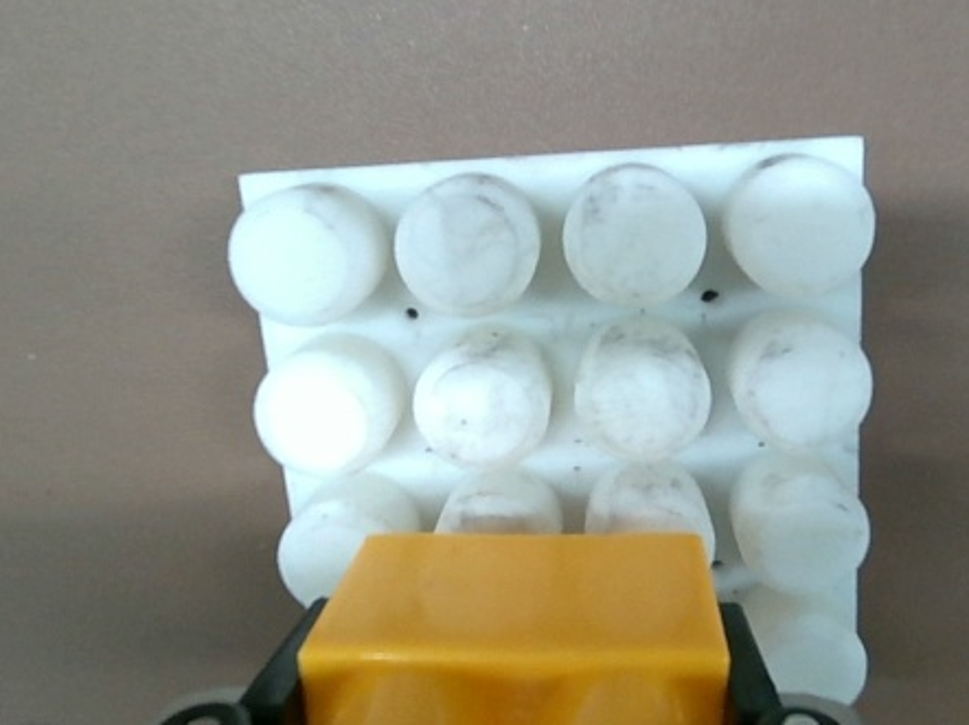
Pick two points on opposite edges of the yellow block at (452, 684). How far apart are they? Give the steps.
Actual size ≈ 6.0 cm
Endpoints: (303, 684), (726, 684)
Apparent size = 726 − 303 = 423 px
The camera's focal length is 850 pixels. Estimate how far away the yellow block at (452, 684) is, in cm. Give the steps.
Depth = focal length × actual size / apparent size = 850 × 6.0 / 423 = 12.1 cm
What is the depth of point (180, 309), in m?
0.189
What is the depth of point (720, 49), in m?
0.174
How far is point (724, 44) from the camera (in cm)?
17.4
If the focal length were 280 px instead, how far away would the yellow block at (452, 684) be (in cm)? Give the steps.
Depth = focal length × actual size / apparent size = 280 × 6.0 / 423 = 4.0 cm
